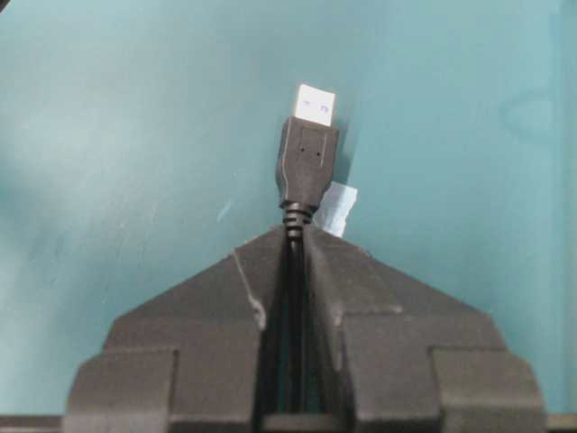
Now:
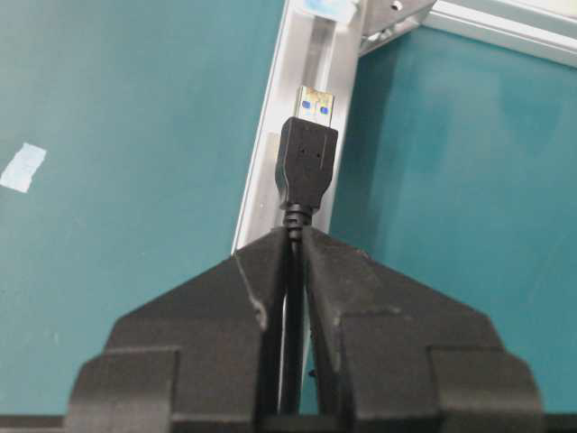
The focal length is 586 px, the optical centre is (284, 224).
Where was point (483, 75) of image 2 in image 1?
out of view
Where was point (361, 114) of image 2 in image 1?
out of view
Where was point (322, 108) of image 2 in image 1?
moved
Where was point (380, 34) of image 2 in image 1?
out of view
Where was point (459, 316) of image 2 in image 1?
on the gripper
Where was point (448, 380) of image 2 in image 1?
on the gripper
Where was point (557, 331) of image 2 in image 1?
out of view
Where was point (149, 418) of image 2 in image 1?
on the gripper
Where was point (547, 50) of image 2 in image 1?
out of view
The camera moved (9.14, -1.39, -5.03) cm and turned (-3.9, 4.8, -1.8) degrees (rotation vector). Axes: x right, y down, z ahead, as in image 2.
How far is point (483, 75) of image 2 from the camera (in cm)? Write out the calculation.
Same point in image 1: out of view, so can't triangulate
Estimated depth ~ 25.8 cm
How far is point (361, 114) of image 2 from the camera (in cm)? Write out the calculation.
Same point in image 1: out of view, so can't triangulate
Estimated depth ~ 24.3 cm
